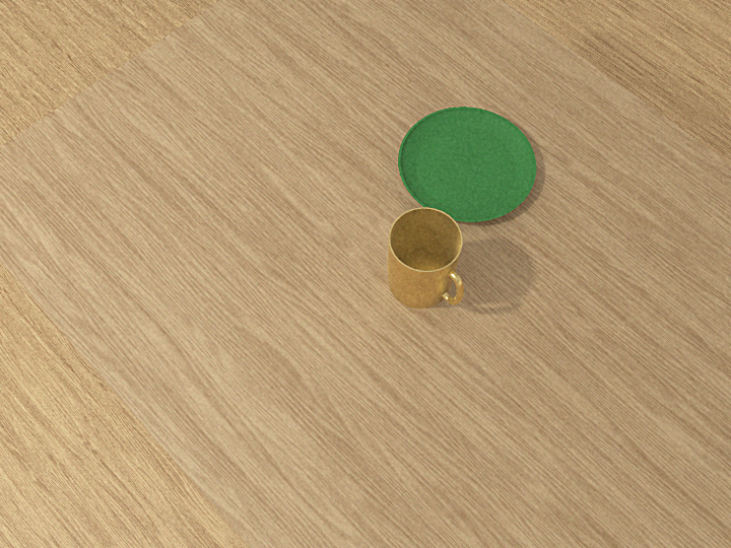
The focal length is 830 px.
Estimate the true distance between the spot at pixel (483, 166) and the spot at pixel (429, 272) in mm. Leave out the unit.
286

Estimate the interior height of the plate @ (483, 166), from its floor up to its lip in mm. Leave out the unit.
13

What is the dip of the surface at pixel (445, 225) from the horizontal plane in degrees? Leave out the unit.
90

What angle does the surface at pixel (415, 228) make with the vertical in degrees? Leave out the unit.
1

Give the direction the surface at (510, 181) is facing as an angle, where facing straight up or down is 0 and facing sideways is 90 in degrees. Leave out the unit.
2

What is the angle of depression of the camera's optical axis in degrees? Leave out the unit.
63

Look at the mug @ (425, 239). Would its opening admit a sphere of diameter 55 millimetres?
yes

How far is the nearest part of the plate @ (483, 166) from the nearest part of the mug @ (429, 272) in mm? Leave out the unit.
56

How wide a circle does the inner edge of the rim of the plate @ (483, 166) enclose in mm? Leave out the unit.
204

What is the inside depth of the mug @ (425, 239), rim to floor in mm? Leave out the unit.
113

